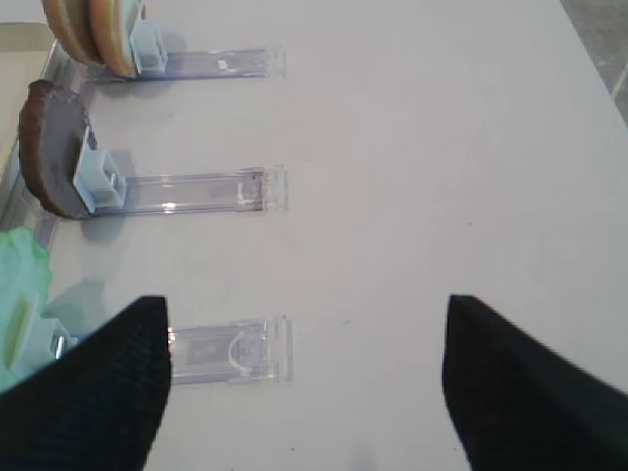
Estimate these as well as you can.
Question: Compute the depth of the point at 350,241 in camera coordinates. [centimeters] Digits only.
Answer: 36.1

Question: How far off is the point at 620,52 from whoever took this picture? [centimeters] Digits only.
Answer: 174.1

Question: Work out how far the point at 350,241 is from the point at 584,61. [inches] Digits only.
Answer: 11.4

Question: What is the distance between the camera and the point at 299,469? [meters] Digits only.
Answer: 0.283

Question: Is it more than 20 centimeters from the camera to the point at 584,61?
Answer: Yes

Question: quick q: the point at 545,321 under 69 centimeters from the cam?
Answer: Yes

